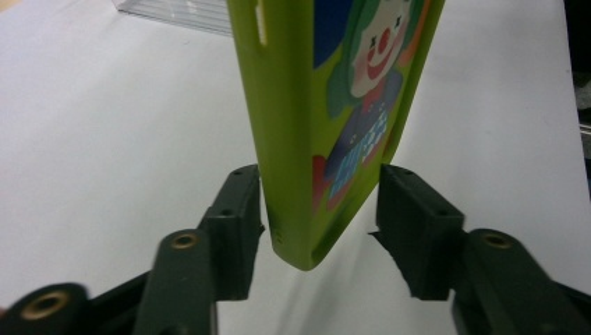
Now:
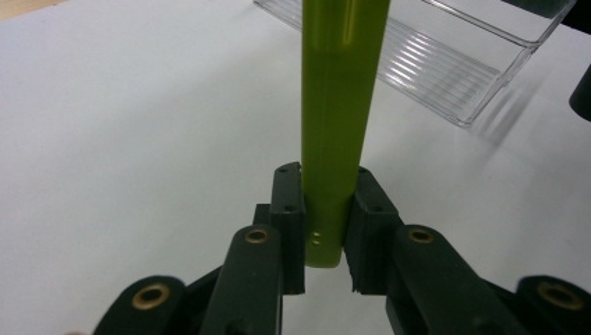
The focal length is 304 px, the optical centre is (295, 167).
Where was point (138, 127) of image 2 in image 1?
[25, 184]
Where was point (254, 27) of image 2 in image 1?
[128, 36]
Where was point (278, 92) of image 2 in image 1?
[173, 94]
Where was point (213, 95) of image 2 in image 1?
[104, 120]
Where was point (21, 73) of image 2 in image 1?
out of view
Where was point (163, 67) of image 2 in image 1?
[36, 110]
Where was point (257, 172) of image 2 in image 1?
[175, 181]
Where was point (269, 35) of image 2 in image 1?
[147, 39]
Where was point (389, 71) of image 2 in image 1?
hidden
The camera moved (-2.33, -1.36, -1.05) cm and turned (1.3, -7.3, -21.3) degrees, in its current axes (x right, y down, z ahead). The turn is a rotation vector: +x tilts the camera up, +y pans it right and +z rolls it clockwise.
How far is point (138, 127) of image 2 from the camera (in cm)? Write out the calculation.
Match in image 1: (25, 184)
Lens distortion: small
With the camera's turn undone = (25, 184) rotated by (-1.3, 7.3, 21.3) degrees = (97, 106)
Disparity in x = 97 - 138 = -41 px
Pixels from centre = 97 - 295 = -198 px
Depth = (focal length * move right - pixels from centre * move ahead) / disparity = (304 * (-2.33) - (-198) * (-1.05)) / (-41) = (-708.32 - 207.9) / (-41) = -916.22 / (-41) = 22.3 cm
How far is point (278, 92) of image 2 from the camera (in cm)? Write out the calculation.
Match in image 1: (173, 94)
Lens distortion: small
With the camera's turn undone = (173, 94) rotated by (-1.3, 7.3, 21.3) degrees = (247, 73)
Disparity in x = 247 - 278 = -31 px
Pixels from centre = 247 - 295 = -48 px
Depth = (focal length * move right - pixels from centre * move ahead) / disparity = (304 * (-2.33) - (-48) * (-1.05)) / (-31) = (-708.32 - 50.4) / (-31) = -758.72 / (-31) = 24.5 cm
